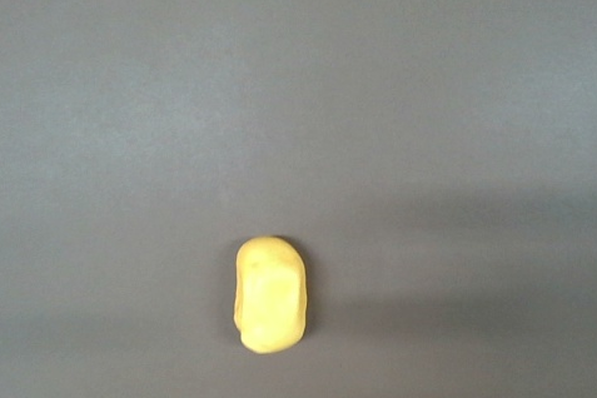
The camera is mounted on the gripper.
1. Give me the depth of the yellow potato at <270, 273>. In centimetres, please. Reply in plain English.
The yellow potato at <270, 273> has a depth from the camera of 34.4 centimetres.
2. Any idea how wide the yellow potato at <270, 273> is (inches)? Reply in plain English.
The breadth of the yellow potato at <270, 273> is about 2.0 inches.
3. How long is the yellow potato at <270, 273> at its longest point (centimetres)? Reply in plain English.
Taking its longest dimension, the yellow potato at <270, 273> measures about 8.5 centimetres.
